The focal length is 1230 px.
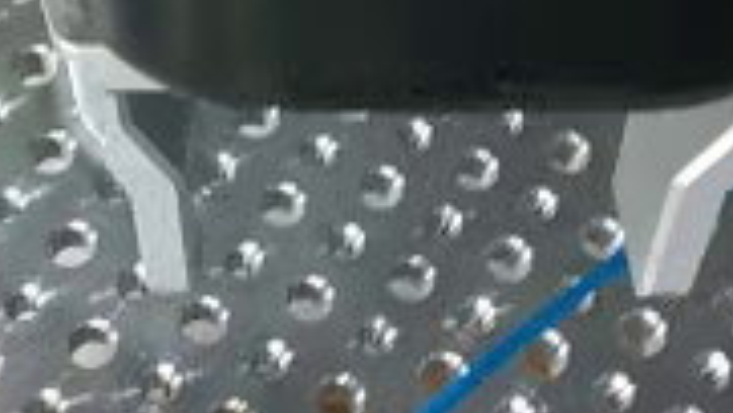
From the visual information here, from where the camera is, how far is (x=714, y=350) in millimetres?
234

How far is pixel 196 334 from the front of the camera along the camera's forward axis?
0.220 m

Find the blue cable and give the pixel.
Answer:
(471, 374)

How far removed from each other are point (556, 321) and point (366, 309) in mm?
36

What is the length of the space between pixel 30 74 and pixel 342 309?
77 millimetres

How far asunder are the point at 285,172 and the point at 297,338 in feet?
0.112

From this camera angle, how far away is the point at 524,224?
23.9 centimetres

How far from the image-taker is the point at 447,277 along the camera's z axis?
0.231m

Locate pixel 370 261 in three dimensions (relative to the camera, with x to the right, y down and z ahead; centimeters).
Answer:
(0.1, 1.0, 23.1)

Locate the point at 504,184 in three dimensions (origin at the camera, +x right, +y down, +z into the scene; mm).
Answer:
(27, -4, 243)

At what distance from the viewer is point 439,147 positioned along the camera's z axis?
24.4 centimetres

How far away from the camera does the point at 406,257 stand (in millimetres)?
232

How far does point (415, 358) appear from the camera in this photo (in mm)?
223

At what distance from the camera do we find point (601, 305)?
0.767ft

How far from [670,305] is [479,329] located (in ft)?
0.124
